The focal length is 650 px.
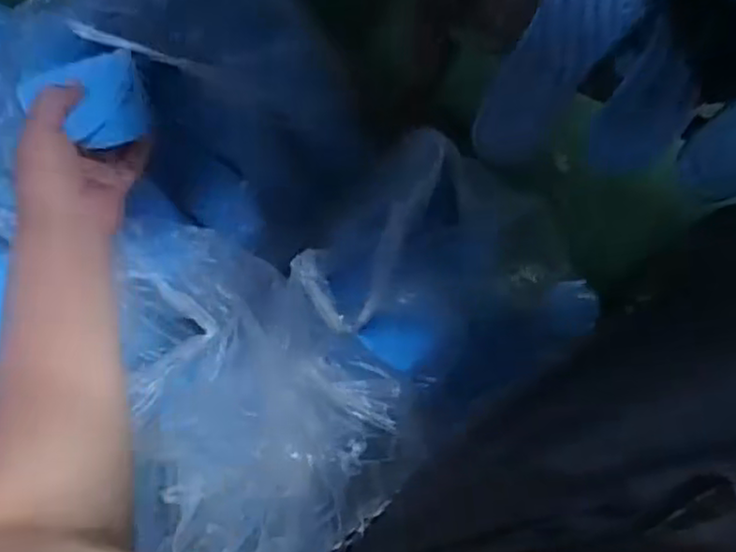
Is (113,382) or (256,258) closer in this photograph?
(113,382)

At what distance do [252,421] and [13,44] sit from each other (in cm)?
47.8

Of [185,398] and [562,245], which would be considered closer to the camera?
[185,398]

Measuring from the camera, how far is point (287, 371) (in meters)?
0.563

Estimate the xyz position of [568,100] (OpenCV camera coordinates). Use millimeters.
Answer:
(172, -148, 583)

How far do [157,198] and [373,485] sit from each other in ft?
1.129

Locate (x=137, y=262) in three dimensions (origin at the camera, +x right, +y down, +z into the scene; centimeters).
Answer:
(-21.7, -1.1, 59.9)

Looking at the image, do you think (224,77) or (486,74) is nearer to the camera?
(486,74)

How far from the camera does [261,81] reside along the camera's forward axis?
691 millimetres

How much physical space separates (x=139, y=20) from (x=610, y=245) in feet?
1.647

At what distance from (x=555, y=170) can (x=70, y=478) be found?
1.554ft

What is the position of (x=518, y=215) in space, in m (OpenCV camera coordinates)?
(0.141, -0.056, 0.630)

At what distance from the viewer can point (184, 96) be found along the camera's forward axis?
2.184 ft

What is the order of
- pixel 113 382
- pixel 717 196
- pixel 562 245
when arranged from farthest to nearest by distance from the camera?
pixel 562 245 > pixel 717 196 > pixel 113 382

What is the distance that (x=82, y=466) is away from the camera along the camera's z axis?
0.338m

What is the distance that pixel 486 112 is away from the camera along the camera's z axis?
1.952 feet

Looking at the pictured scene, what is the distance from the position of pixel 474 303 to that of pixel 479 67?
219mm

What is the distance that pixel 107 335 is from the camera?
0.407 m

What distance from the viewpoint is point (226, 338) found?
1.894 feet

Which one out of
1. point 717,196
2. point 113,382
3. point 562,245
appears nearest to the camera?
point 113,382

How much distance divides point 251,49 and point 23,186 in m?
0.346

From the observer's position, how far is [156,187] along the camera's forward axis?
0.634m

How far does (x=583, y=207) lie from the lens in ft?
1.988
